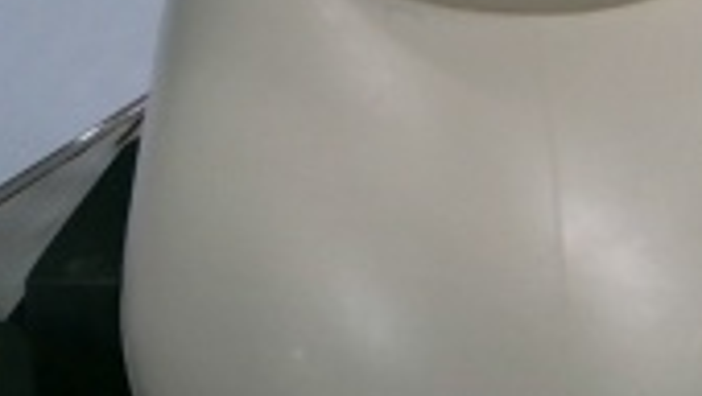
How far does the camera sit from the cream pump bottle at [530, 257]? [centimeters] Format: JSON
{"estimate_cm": 6.1}
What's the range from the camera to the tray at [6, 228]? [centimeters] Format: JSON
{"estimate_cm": 18.2}
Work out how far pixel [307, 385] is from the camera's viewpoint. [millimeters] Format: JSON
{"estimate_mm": 61}
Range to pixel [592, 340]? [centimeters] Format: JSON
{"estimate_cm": 5.9}
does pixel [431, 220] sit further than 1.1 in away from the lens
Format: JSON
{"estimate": true}
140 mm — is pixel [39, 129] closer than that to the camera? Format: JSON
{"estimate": false}
